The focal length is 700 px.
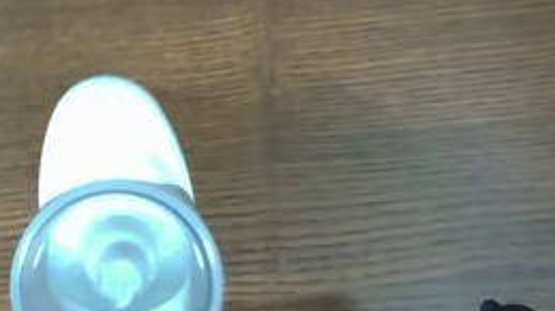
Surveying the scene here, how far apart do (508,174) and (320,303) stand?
79 millimetres

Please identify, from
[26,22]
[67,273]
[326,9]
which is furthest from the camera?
[326,9]

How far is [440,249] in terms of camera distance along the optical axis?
256 mm

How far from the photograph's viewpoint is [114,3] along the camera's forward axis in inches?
8.92

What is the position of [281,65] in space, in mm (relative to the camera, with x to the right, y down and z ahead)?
(1, -31, 240)

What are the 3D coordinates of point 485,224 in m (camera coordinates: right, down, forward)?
(0.070, 0.023, 0.259)

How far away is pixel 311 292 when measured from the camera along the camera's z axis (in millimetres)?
248

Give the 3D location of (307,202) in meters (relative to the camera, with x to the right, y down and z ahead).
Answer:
(0.009, 0.016, 0.245)

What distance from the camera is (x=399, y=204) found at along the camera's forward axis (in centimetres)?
25.2

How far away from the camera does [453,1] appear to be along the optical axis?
0.25m

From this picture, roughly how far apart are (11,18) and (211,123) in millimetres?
76

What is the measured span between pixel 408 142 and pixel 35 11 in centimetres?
13.5

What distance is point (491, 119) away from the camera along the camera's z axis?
25.7 centimetres

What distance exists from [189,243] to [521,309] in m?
0.04

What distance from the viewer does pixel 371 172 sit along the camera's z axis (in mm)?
249

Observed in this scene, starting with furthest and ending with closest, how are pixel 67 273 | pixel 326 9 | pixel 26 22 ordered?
pixel 326 9
pixel 26 22
pixel 67 273

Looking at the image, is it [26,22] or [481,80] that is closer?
[26,22]

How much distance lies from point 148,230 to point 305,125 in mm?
148

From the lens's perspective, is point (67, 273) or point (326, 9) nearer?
point (67, 273)

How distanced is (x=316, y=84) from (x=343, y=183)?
3.5 centimetres

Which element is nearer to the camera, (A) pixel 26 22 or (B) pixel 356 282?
(A) pixel 26 22

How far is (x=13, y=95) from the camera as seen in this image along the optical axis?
0.22m

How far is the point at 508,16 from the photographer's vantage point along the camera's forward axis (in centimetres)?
25.6
